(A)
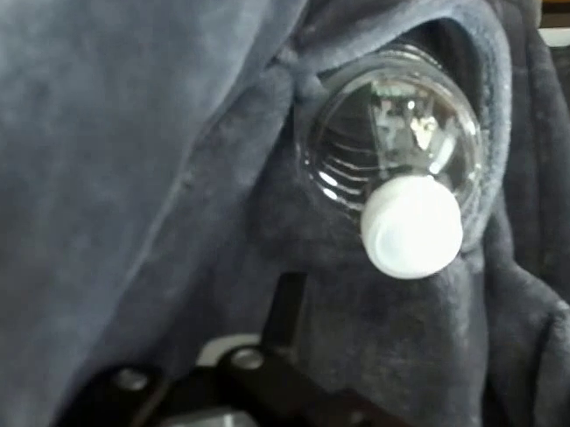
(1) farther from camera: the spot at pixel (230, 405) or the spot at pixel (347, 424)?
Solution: The spot at pixel (230, 405).
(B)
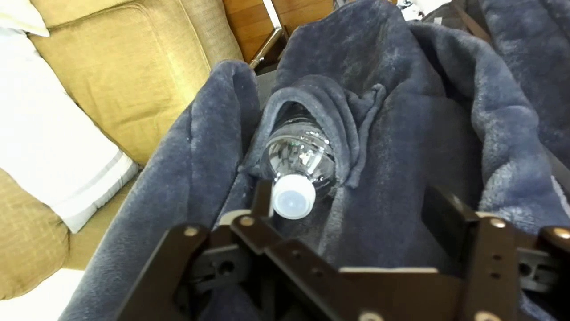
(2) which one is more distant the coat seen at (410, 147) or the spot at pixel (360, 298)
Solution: The coat seen at (410, 147).
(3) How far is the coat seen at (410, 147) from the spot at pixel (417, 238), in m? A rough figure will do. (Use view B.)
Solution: 0.08 m.
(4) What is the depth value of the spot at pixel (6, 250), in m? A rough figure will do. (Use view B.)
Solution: 0.96 m.
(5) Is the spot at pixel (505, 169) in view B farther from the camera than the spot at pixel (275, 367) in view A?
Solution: Yes.
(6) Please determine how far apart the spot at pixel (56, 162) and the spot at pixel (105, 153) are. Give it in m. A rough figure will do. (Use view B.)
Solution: 0.14 m.
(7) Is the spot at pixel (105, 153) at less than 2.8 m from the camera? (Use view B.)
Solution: Yes.
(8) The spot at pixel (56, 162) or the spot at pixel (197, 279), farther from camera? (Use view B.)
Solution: The spot at pixel (56, 162).
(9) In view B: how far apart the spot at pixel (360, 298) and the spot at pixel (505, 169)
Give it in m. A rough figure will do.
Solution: 0.17 m.
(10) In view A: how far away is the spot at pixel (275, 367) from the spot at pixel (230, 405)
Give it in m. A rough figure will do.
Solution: 0.01 m.
